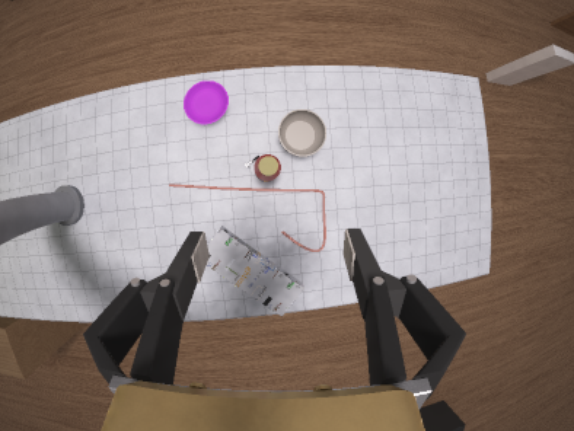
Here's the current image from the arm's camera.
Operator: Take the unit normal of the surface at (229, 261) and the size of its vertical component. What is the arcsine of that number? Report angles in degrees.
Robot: 90
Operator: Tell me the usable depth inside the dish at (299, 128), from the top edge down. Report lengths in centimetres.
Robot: 3.3
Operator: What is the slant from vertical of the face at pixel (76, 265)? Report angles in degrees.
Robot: 90
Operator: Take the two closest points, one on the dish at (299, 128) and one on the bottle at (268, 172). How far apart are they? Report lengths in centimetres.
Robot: 3.0
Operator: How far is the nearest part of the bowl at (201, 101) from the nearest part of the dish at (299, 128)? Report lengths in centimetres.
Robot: 11.0
